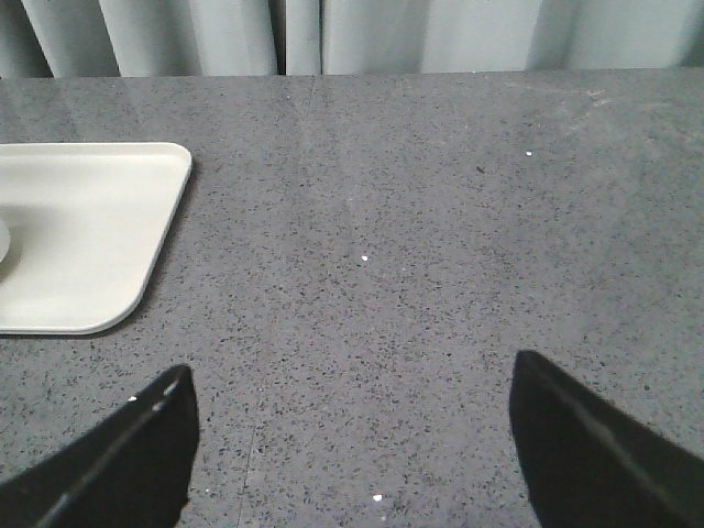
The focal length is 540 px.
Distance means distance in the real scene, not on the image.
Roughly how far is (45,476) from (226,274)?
339 mm

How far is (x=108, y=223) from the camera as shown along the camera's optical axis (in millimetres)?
455

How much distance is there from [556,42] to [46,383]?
1.981 feet

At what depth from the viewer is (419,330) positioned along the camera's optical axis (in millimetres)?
362

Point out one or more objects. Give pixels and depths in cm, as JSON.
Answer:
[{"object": "bare worktop", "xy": [440, 219], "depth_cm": 44.4}]

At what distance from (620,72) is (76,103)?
0.61 m

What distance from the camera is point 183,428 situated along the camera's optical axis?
105 mm

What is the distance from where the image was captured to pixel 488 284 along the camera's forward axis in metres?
0.39

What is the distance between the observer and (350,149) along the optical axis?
526 mm

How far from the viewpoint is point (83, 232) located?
44.8 cm

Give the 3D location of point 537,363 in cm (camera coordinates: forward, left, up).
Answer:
(10.8, -3.6, -2.2)

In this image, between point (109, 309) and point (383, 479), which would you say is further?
point (109, 309)

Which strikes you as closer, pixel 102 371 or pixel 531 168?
pixel 102 371

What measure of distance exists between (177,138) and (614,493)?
546 mm

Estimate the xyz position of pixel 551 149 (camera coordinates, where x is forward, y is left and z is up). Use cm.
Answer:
(50.9, -18.4, 9.7)

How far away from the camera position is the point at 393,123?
1.826 feet

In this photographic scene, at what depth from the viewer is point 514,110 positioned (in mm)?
564

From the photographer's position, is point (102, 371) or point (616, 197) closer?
point (102, 371)
